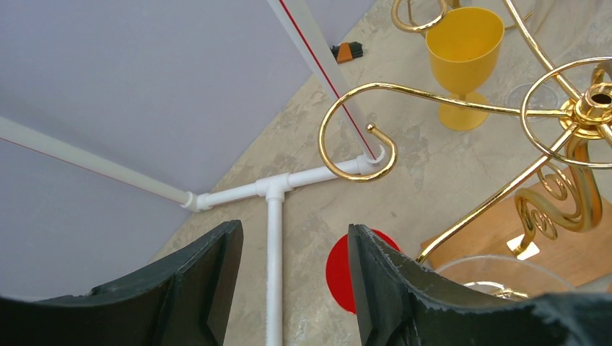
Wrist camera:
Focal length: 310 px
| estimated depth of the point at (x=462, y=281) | 39.2 cm |
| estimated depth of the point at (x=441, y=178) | 47.0 cm |
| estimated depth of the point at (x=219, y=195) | 59.9 cm |
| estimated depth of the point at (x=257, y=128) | 64.7 cm |
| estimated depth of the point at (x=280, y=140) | 62.8 cm |
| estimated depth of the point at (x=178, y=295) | 7.6 cm |
